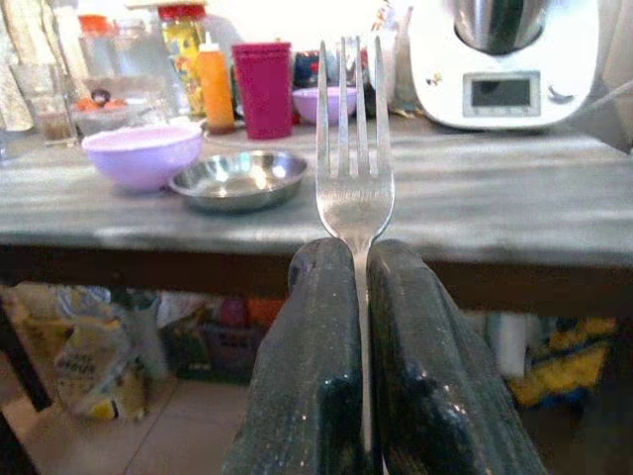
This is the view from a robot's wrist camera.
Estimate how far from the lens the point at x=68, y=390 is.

About 103.9 cm

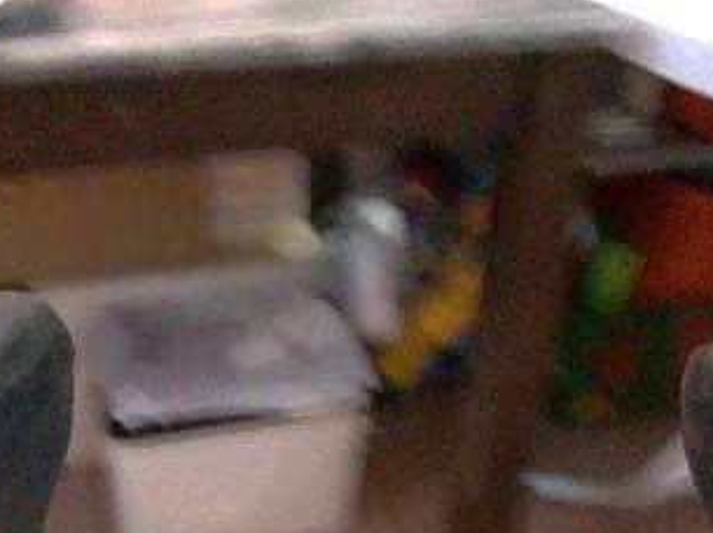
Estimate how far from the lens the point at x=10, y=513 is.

About 8.1 cm

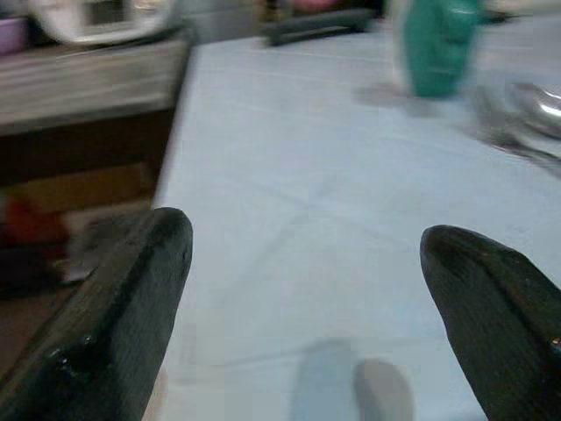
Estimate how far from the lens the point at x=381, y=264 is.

About 16.8 cm

